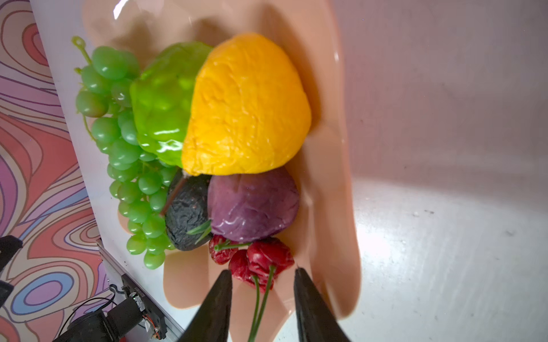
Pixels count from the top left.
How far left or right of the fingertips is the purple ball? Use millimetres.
left: 5 mm
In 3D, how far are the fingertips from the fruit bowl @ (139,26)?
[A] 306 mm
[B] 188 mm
B
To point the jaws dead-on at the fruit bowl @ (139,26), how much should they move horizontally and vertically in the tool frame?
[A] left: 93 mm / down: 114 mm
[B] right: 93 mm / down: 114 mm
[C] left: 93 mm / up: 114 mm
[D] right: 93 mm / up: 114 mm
C
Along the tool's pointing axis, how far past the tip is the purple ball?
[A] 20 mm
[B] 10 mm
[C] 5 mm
A
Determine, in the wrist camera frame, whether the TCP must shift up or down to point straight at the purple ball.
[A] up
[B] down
A
